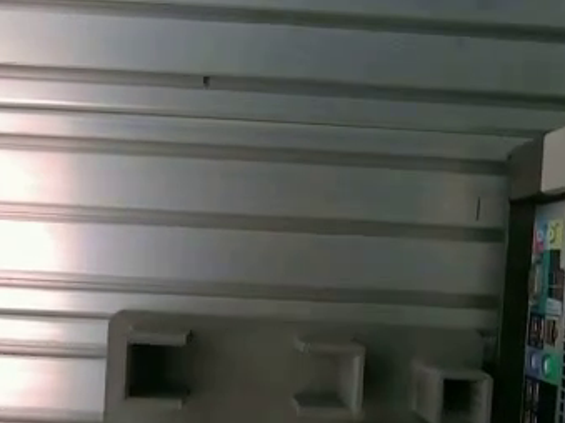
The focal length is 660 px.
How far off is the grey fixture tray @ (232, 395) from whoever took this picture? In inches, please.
14.5 in
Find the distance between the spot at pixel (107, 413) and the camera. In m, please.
0.362 m
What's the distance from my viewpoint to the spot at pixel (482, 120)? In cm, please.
39.7 cm
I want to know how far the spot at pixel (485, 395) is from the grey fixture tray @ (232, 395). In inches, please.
5.4 in
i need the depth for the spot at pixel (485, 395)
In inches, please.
13.4 in
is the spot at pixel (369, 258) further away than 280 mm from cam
Yes
